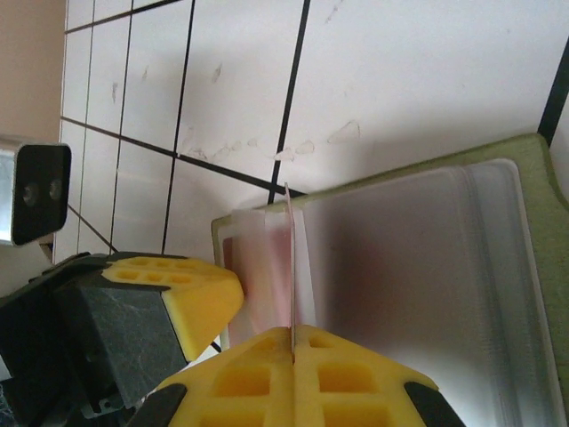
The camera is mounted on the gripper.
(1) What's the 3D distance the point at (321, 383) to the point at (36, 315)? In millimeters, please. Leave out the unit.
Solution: 124
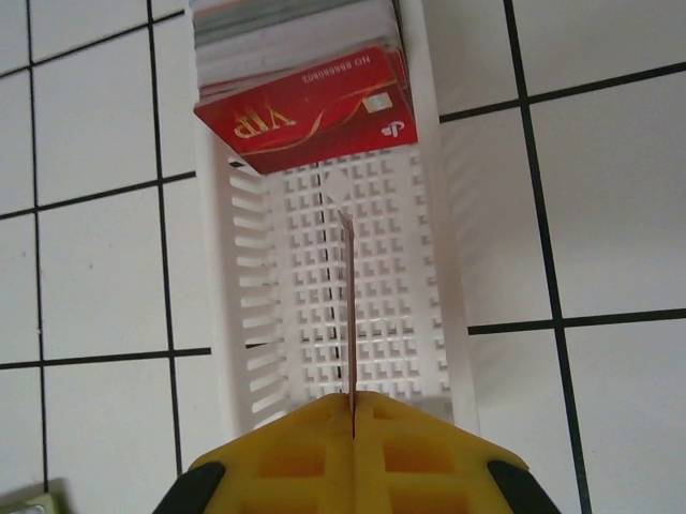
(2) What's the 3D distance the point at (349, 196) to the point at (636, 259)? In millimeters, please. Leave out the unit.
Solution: 127
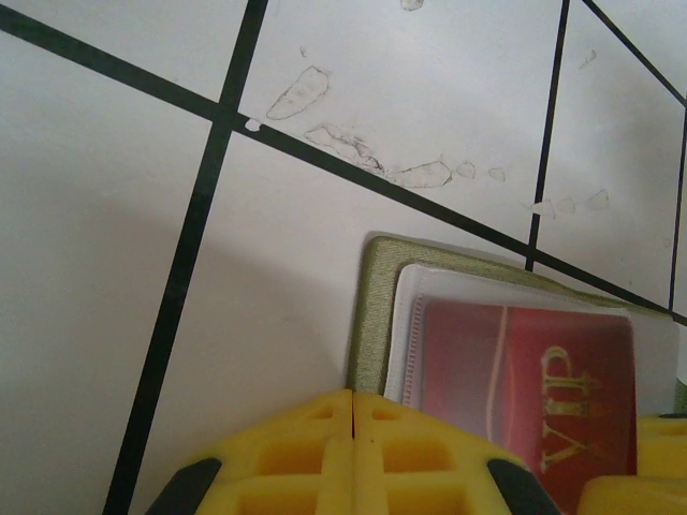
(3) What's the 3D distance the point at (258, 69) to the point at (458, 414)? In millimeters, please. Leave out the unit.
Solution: 92
